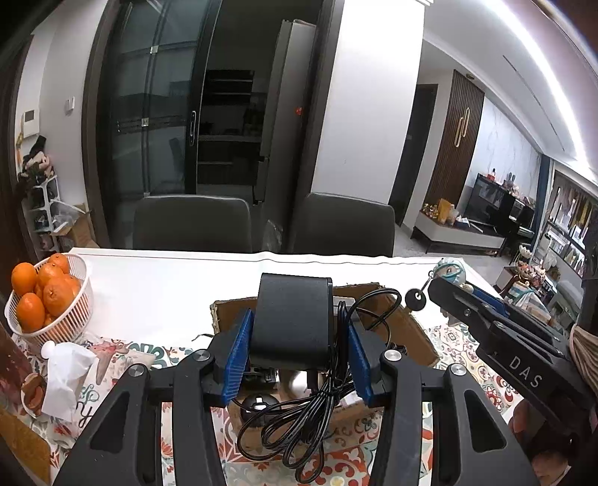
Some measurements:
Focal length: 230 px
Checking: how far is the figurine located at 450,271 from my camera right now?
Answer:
12.1 cm.
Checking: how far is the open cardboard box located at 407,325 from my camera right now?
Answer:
26.4 cm.
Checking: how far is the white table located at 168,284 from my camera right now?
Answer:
45.0 cm.
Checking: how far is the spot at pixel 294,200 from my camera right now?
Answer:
156.5 cm.
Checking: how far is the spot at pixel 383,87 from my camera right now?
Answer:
106.7 cm.
